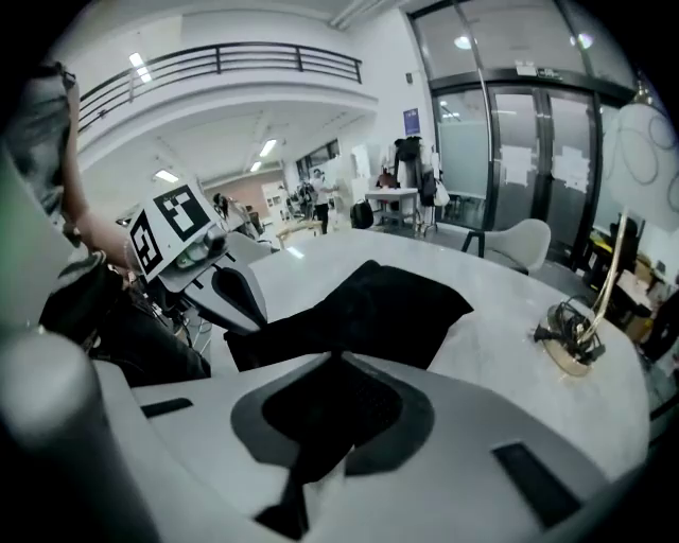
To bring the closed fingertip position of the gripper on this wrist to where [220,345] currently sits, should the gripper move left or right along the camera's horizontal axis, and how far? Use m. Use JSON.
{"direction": "left", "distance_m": 0.234}

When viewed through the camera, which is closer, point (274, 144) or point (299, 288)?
point (299, 288)

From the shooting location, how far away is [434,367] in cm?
18.3

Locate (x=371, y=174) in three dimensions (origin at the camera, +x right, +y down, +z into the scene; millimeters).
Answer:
(671, -2075, 2910)

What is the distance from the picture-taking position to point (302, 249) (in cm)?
62.3

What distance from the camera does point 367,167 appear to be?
9.250ft

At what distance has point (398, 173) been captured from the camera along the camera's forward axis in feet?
7.45

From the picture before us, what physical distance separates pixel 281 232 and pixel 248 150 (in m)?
4.28

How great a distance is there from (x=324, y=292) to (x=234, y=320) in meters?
0.23

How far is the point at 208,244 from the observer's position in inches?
5.94

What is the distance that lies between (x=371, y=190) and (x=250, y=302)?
131.04 inches

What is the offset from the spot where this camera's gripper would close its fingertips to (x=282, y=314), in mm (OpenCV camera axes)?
(-112, 28, 219)

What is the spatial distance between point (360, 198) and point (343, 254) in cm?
309.4

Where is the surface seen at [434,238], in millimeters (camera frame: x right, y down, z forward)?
(1543, -618, 2333)

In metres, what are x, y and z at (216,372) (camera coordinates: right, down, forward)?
(-0.213, 0.169, 0.215)

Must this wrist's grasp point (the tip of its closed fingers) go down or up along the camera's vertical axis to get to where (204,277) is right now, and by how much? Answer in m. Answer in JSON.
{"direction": "up", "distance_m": 0.052}

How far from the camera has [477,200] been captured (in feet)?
6.58

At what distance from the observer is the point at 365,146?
8.600ft

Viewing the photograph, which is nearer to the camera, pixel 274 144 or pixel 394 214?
pixel 394 214

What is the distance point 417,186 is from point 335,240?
2.32 meters

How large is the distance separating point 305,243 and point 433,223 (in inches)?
107.31

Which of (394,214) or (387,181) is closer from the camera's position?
(394,214)

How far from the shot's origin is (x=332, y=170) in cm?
351.4

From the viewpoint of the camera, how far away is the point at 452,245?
6.666 ft

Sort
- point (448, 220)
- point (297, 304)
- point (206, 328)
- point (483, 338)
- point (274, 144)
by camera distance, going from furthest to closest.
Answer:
point (274, 144)
point (448, 220)
point (206, 328)
point (297, 304)
point (483, 338)

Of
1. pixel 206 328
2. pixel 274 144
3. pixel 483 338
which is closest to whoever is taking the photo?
pixel 483 338

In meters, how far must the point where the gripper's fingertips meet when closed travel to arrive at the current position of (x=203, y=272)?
0.17
